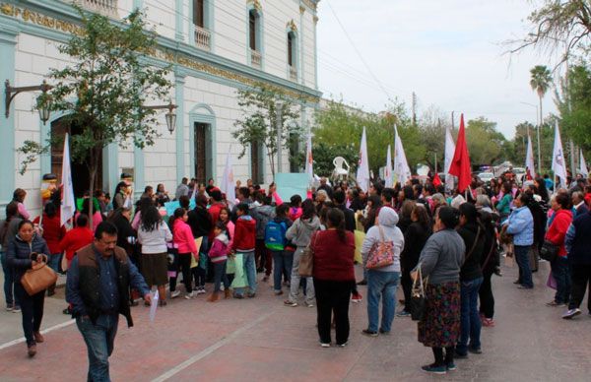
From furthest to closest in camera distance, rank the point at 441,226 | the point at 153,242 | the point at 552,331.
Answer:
the point at 153,242, the point at 552,331, the point at 441,226

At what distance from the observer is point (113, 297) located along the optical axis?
5.20m

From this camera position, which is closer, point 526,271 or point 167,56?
point 526,271

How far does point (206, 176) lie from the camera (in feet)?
70.1

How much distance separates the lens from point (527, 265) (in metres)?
10.6

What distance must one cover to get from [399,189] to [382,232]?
5967mm

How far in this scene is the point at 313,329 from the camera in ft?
26.6

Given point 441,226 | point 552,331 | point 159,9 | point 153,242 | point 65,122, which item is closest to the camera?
point 441,226

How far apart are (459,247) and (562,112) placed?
31.8 m

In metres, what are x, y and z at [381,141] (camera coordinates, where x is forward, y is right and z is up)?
(31.12, 4.49, 2.59)

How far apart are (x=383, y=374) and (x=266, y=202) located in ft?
21.1

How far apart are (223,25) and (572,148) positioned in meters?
21.9

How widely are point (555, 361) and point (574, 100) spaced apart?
22.8 metres

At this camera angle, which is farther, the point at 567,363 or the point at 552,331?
the point at 552,331

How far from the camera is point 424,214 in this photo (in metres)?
8.27

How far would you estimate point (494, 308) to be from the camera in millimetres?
9133

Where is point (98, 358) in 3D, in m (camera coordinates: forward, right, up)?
(5.08, -1.68, -1.43)

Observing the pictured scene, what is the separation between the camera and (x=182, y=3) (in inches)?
763

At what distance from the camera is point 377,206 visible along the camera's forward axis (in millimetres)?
10430

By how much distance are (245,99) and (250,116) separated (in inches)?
27.0

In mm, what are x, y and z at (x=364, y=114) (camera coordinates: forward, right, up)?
(35312, 4103, 4510)

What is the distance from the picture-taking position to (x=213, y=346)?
24.1ft

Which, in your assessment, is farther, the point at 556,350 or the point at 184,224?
the point at 184,224
